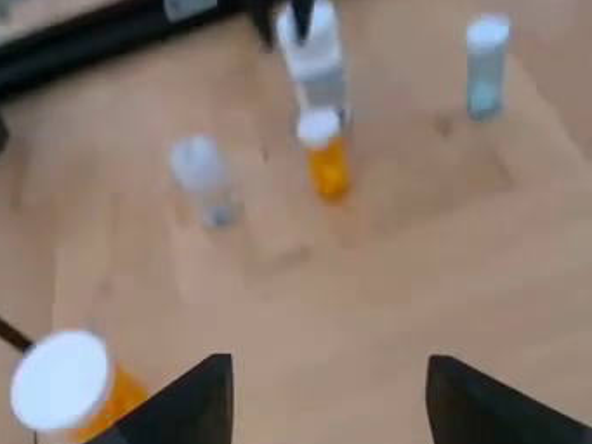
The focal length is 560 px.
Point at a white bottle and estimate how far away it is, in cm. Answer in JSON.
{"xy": [313, 58], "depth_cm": 37.1}
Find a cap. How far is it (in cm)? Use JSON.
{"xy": [61, 380], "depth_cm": 23.6}
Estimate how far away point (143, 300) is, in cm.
38.9
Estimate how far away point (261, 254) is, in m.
0.384
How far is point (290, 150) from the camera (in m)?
0.429
